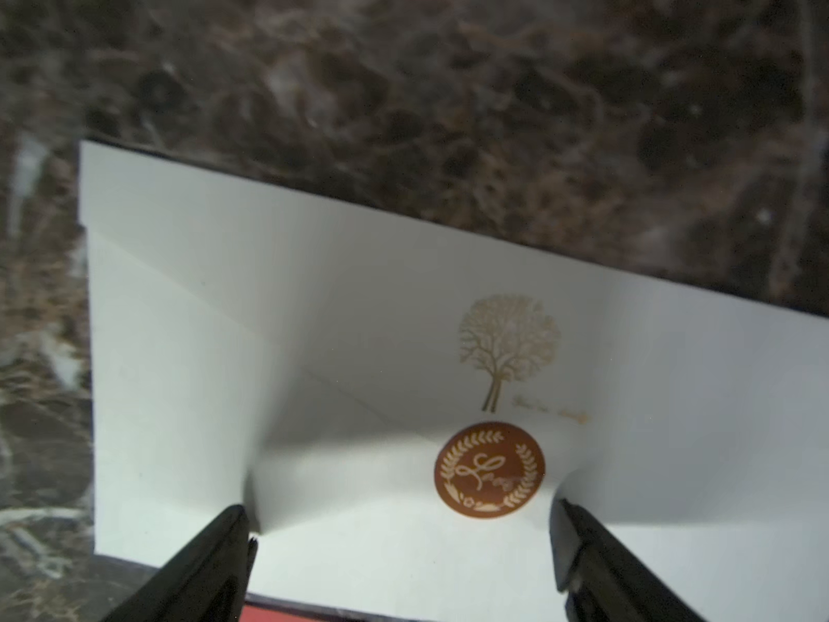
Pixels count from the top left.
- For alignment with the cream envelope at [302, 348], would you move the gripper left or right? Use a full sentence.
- The side of the gripper that the cream envelope at [302, 348] is on is the left.
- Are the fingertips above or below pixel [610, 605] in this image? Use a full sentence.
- In the image, the fingertips are above pixel [610, 605].
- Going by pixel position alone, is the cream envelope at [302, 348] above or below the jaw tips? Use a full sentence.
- The cream envelope at [302, 348] appears above the jaw tips in the camera image.
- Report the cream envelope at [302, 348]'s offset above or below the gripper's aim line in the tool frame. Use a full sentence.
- The TCP, moving up or down in the end effector's frame to center on the cream envelope at [302, 348], needs to go 0.042 m up.
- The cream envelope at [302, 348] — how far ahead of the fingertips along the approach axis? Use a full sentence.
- The forward offset of the cream envelope at [302, 348] from the gripper's fingertips along the tool axis is 0.013 m.
